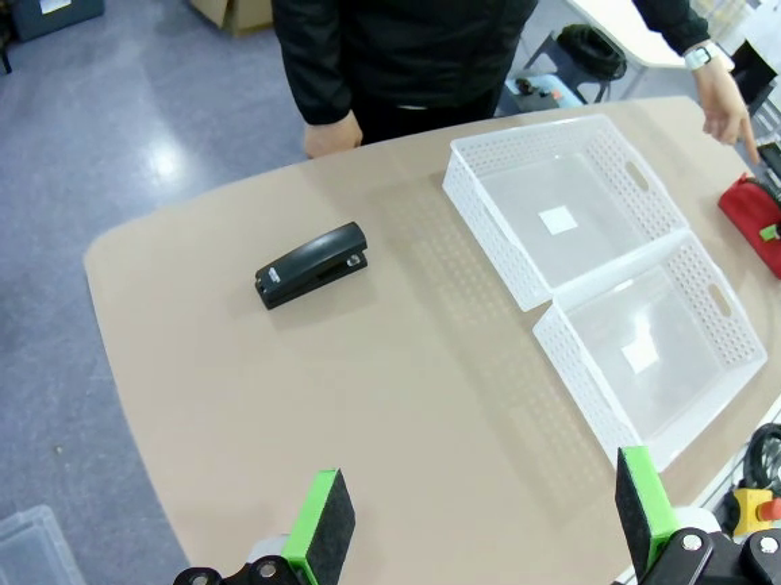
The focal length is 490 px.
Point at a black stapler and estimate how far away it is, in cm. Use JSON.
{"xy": [312, 265], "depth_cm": 46.0}
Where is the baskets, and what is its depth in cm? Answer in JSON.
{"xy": [595, 385], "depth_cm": 48.6}
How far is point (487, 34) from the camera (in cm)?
61.7
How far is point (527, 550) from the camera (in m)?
0.458
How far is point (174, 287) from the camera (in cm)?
45.5
